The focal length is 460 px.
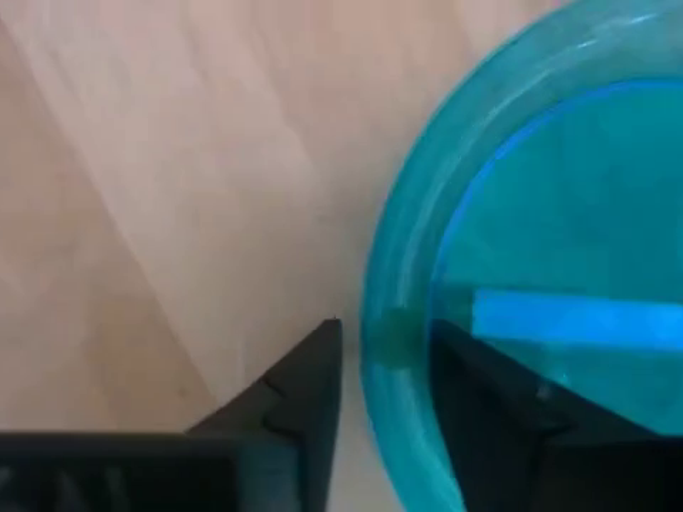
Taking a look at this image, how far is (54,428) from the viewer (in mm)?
104

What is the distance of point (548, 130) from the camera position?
0.364 ft

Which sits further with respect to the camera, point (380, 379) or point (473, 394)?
point (380, 379)

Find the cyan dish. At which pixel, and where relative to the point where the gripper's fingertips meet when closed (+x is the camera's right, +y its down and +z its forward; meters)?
(621, 214), offset (0.059, -0.030, 0.005)

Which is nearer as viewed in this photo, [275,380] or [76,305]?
[275,380]

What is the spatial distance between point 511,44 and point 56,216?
112 mm

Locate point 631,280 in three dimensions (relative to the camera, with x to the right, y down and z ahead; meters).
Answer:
(0.072, 0.006, 0.115)

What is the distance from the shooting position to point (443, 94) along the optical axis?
0.359 feet

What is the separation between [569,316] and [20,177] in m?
0.131

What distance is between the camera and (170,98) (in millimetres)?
104

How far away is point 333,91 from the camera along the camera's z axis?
0.352 feet

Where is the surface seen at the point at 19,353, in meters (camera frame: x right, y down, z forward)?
(-0.073, 0.022, 0.103)

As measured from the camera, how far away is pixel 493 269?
0.363 feet

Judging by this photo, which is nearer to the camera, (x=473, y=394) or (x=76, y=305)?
(x=473, y=394)

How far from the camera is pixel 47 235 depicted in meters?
0.102

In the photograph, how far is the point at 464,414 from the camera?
0.268 ft

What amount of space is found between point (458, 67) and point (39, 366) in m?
0.119

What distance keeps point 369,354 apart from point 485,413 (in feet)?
0.129
